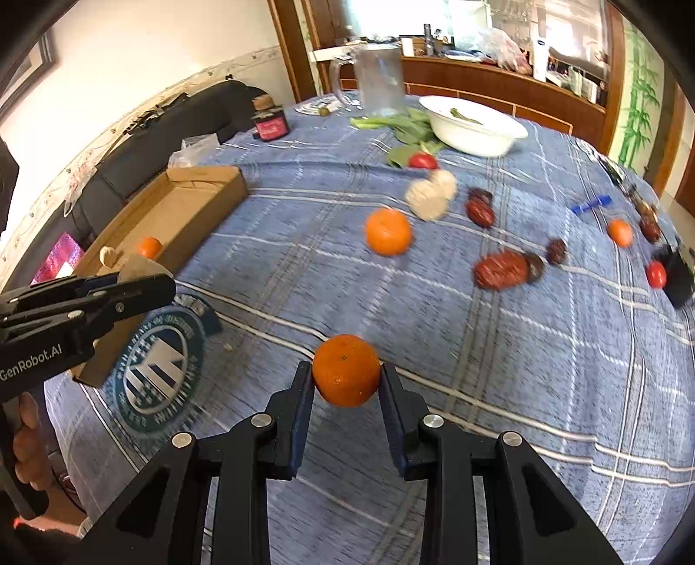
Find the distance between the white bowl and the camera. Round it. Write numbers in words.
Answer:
twenty-four centimetres
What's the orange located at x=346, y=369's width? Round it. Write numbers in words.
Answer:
three centimetres
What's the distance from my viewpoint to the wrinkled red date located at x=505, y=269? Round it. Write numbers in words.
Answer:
sixteen centimetres
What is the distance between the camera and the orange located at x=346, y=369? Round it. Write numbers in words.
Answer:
ten centimetres
